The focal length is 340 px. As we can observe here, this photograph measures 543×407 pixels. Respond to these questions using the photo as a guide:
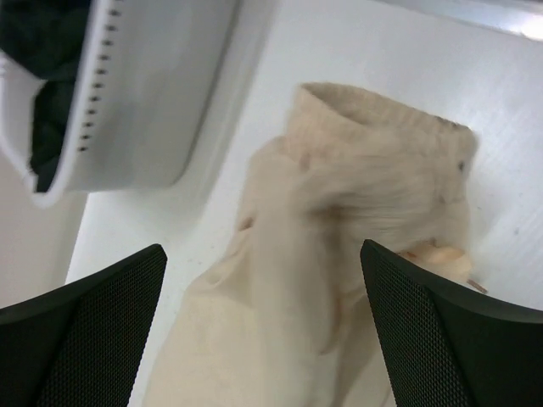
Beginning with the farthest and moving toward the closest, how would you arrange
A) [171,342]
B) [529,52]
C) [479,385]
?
[171,342]
[529,52]
[479,385]

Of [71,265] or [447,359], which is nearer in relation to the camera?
[447,359]

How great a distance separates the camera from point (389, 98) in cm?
24.1

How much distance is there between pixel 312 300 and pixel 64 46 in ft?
1.150

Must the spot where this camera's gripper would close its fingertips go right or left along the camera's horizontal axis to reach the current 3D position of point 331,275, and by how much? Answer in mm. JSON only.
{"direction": "right", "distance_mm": 43}

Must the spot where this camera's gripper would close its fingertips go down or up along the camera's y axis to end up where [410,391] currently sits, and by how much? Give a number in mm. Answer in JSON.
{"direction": "down", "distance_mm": 35}

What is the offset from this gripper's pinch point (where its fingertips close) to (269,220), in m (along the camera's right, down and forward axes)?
(0.003, -0.010, 0.078)

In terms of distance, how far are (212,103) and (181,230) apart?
161mm

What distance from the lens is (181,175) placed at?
1.380 ft

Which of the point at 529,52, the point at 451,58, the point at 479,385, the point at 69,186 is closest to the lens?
the point at 479,385

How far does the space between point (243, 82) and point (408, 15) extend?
172mm

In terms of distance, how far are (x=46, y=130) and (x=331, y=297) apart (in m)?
0.375

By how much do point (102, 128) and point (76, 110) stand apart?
3.2 centimetres

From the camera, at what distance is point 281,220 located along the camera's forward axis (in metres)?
0.221

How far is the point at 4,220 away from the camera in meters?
0.558

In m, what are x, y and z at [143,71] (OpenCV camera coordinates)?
(-0.119, -0.124, 0.304)

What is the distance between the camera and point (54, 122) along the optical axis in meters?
0.392

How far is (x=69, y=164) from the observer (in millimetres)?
284

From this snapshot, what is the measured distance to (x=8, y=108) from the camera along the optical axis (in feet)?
1.431

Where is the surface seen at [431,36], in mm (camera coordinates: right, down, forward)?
(114, -122, 237)

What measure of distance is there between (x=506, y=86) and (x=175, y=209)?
1.185ft

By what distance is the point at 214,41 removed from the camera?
35.4 centimetres

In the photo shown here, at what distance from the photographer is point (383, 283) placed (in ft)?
0.386

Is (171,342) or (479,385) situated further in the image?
(171,342)

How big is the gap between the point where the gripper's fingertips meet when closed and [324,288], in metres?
0.084

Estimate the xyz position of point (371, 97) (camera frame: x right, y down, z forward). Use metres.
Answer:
(0.072, -0.079, 0.243)

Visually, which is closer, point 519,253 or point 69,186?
point 519,253
